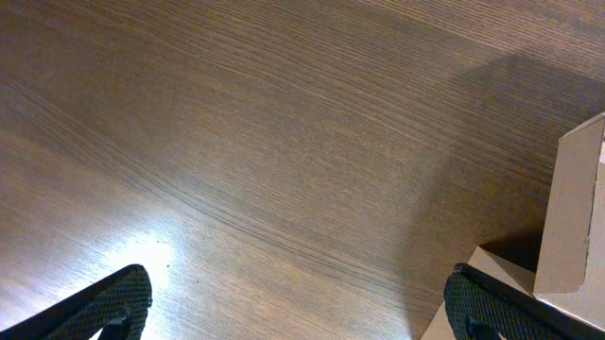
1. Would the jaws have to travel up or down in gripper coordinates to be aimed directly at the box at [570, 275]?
Shift down.
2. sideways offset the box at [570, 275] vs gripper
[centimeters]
Maybe 16.6cm to the right.
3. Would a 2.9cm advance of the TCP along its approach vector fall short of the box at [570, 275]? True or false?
True
